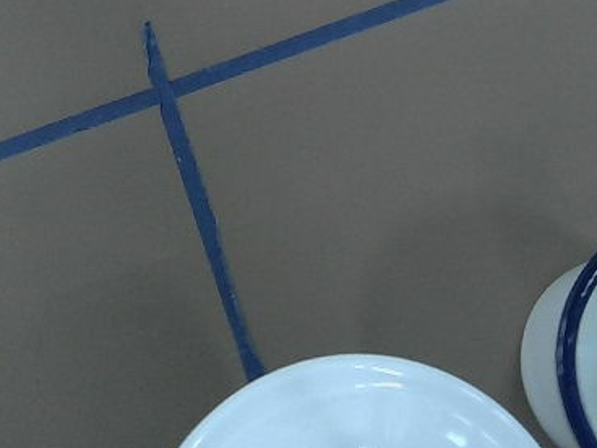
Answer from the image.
The distance between the lens and the surface at (x=341, y=184) is 375mm.
From where the picture was taken, the surface at (x=91, y=169) is about 388mm away.
In this image, the depth of the surface at (x=352, y=81) is roughly 382mm.
The range from the camera to the surface at (x=367, y=221) is 371mm.
The camera is separated from the surface at (x=373, y=174) by 375mm.
